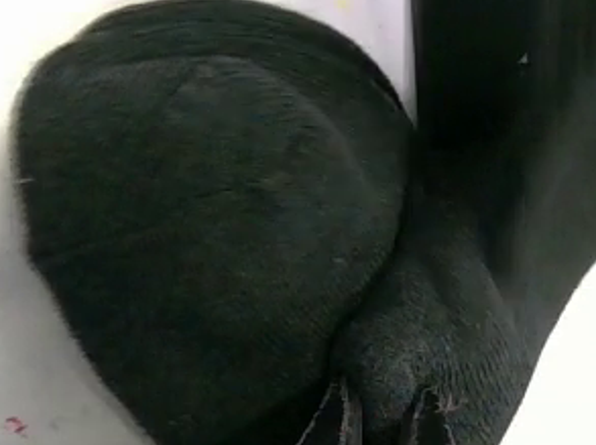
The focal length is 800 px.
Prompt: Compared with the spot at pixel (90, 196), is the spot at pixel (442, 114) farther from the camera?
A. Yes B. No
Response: A.

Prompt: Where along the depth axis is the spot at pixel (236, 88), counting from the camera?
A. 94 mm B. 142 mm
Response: B.

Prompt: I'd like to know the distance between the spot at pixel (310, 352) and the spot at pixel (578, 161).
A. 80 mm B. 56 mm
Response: B.

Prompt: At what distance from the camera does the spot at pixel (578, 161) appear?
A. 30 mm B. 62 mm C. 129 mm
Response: C.

